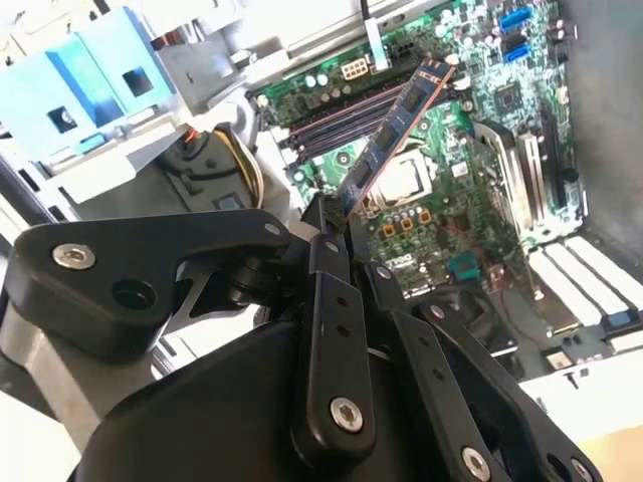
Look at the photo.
Prompt: How far is pixel (x=393, y=38) from where the picture was taken, in meters? Answer in JSON.
Response: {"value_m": 0.311}

Prompt: How far is pixel (x=74, y=414) from where the picture was taken, in meters? Answer in JSON.
Response: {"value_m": 0.061}

Prompt: How far is pixel (x=34, y=220) from where the picture was taken, in meters? Answer in JSON.
Response: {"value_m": 0.211}

Prompt: How far is pixel (x=368, y=288) from where the picture was taken, in meters? Answer in JSON.
Response: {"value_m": 0.114}

Prompt: How far is pixel (x=164, y=308) from where the picture was taken, in meters? Answer in JSON.
Response: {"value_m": 0.069}

